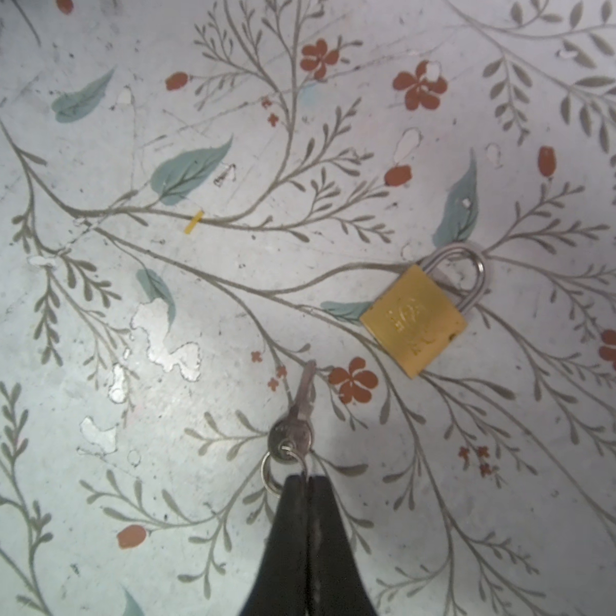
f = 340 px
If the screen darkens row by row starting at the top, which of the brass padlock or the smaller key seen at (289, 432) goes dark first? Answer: The brass padlock.
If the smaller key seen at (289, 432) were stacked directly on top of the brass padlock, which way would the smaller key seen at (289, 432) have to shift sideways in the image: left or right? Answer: Right.
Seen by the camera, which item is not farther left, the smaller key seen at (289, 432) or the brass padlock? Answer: The brass padlock.
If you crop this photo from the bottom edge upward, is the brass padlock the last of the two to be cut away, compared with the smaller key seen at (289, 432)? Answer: Yes.
